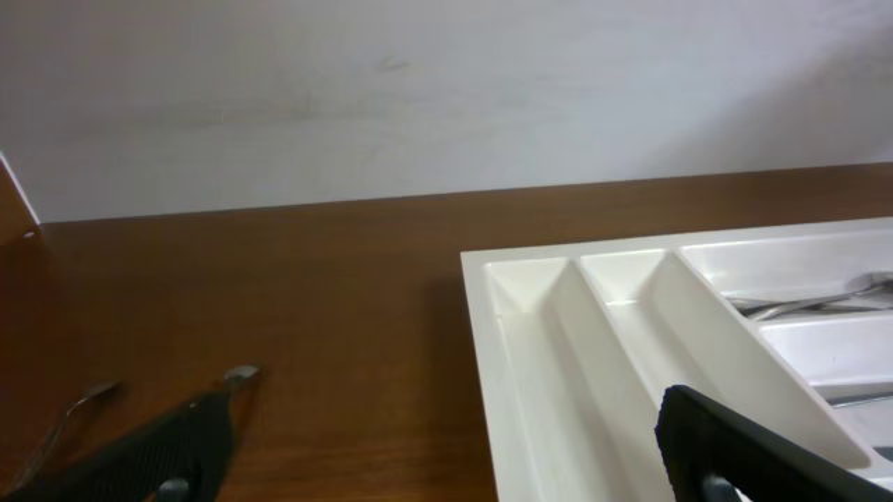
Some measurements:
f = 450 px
side shift to align with the utensil seen at (101, 389): 26cm to the left.
fingertips to the utensil seen at (101, 389) along approach axis: 18cm.
